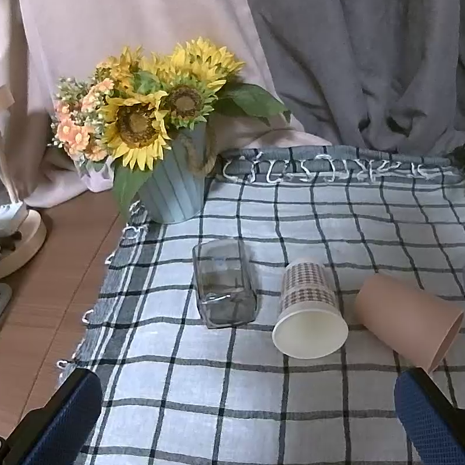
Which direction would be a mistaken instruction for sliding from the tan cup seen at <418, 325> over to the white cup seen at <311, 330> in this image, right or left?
right
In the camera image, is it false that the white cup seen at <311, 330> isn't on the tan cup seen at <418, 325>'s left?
yes
